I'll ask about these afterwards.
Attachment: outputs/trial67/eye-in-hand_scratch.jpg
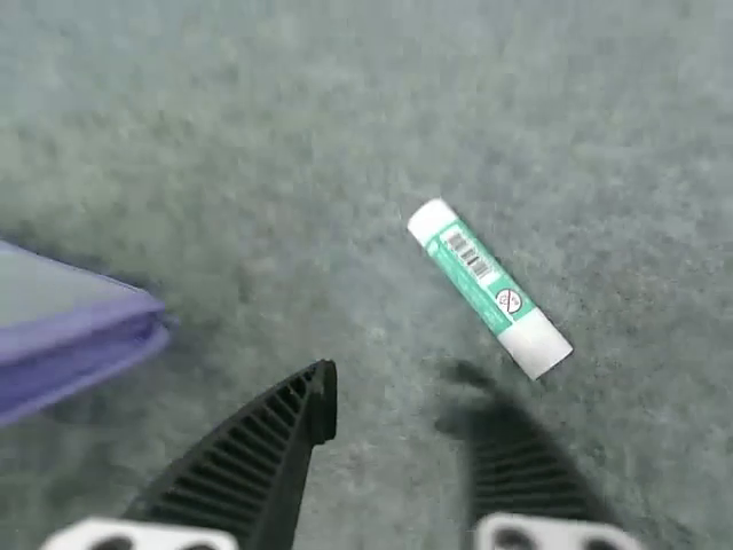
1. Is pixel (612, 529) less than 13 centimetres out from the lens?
yes
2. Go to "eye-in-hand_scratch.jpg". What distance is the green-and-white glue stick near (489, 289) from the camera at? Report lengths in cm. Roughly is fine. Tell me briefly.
Roughly 21 centimetres from the viewpoint.
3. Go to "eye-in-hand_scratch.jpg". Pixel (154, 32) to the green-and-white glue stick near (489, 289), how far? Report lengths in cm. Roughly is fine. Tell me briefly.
I get 22 centimetres.
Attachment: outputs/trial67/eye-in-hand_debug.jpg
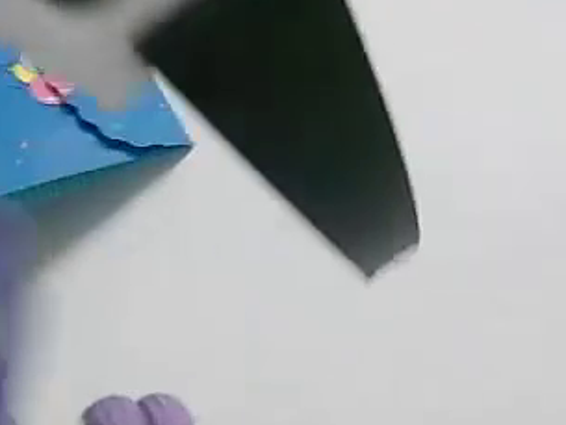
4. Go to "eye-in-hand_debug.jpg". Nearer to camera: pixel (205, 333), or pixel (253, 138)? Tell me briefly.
I'd say pixel (253, 138).
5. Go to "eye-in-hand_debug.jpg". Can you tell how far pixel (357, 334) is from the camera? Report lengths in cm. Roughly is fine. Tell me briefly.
Roughly 53 centimetres.
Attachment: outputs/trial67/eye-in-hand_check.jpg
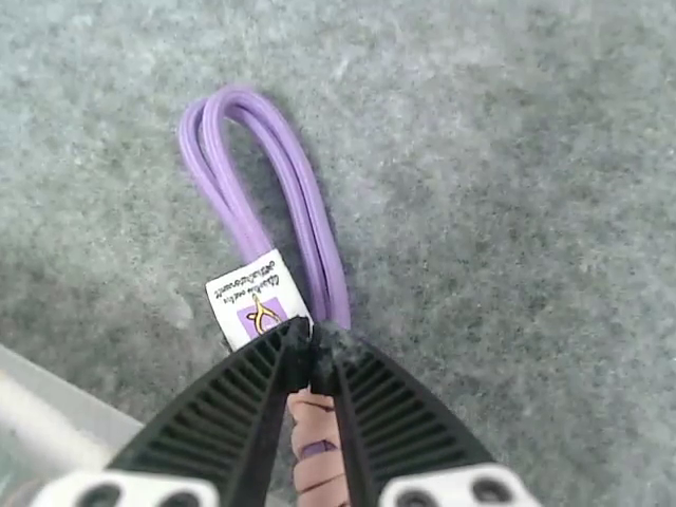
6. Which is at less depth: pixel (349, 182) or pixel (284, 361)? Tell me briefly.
Pixel (284, 361).
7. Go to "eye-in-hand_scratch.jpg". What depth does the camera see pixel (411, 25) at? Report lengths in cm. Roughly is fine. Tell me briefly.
Its depth is about 28 centimetres.
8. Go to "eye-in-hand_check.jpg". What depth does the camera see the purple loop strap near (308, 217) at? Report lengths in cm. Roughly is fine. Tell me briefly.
It's roughly 14 centimetres from the lens.
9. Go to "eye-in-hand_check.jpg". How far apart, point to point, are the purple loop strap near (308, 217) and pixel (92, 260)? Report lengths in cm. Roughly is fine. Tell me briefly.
About 7 centimetres apart.
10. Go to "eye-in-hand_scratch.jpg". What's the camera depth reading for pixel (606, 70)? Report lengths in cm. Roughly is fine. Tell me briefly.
27 centimetres or so.
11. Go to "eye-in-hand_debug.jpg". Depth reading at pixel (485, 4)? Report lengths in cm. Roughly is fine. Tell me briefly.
Its depth is about 60 centimetres.
